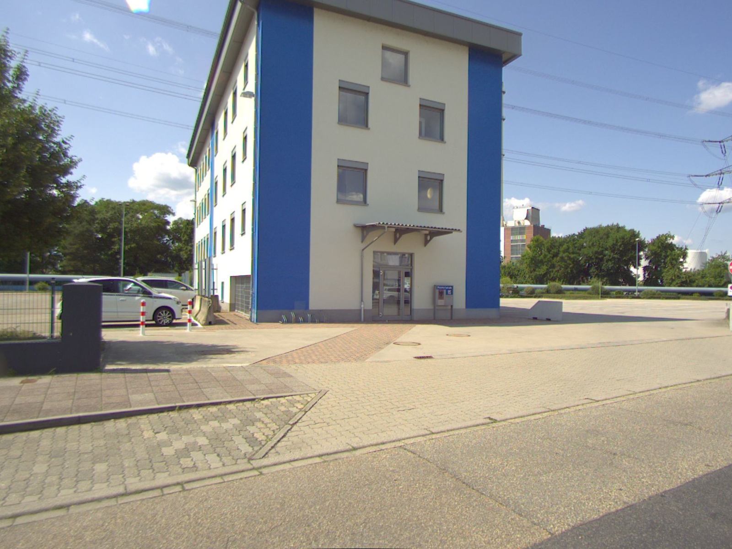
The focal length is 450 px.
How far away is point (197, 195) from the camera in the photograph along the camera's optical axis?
120ft

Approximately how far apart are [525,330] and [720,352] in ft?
16.1

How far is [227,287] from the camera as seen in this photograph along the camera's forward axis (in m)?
22.0

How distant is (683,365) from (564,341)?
10.7ft

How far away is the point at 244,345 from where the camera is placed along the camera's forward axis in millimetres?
9382

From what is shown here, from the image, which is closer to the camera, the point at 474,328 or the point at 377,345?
the point at 377,345

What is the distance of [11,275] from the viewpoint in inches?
2214

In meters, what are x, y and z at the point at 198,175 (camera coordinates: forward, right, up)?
(35.56, -13.25, 7.52)

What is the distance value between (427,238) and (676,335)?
31.4ft

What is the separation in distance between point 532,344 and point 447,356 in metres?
3.16

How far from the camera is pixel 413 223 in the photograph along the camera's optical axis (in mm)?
16987

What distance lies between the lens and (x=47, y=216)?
8493mm

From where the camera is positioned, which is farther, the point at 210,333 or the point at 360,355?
the point at 210,333

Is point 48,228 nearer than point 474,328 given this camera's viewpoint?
Yes

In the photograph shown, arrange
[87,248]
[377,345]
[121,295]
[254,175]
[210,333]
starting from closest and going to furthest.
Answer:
1. [377,345]
2. [210,333]
3. [121,295]
4. [254,175]
5. [87,248]

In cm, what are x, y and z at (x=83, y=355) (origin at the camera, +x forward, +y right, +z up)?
(674, -425, -117)

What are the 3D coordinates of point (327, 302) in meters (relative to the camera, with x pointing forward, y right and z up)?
(17.58, -1.49, -1.04)

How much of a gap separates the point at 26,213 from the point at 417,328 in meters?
10.4

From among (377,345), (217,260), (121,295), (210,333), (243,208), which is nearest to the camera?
(377,345)

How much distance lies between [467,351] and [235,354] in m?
5.00

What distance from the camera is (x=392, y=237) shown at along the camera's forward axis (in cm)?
1870

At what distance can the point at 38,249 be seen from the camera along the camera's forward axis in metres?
9.62

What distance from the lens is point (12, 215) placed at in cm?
846
